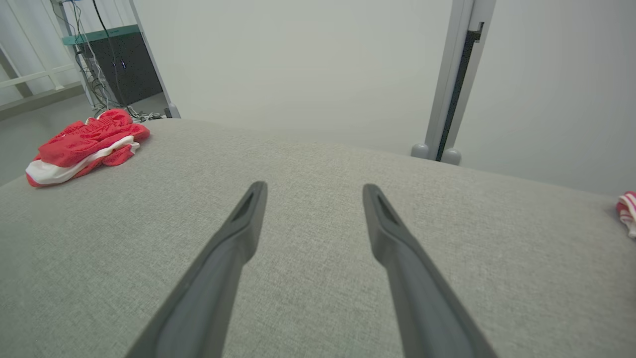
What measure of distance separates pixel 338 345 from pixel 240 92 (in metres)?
0.78

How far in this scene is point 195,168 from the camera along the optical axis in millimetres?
324

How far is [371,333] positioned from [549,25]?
0.55 m

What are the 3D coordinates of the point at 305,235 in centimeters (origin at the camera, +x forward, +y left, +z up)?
(21.6, 1.0, -5.4)

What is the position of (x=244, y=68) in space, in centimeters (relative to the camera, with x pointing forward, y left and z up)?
(72.4, 21.7, 32.1)

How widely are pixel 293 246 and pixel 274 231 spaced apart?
2.6cm

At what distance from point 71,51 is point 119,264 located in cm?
212.8

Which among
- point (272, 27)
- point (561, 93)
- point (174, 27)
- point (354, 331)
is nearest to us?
point (354, 331)

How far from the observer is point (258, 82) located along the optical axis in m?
0.73

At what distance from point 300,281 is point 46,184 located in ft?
1.27

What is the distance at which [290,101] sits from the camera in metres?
0.71

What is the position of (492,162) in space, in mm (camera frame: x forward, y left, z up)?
(540, -396, 30)

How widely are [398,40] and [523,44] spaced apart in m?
0.22

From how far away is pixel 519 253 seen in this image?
191 mm

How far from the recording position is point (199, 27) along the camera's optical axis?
28.35 inches

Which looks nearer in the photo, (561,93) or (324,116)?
(561,93)

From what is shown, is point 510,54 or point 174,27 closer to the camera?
point 510,54

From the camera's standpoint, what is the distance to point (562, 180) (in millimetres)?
486

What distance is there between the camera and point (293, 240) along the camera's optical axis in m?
0.21

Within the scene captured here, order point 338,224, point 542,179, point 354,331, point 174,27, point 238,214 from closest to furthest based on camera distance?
point 238,214, point 354,331, point 338,224, point 542,179, point 174,27

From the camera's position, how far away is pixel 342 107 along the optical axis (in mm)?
640

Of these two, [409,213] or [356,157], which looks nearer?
[409,213]

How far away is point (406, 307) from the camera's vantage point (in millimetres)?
64
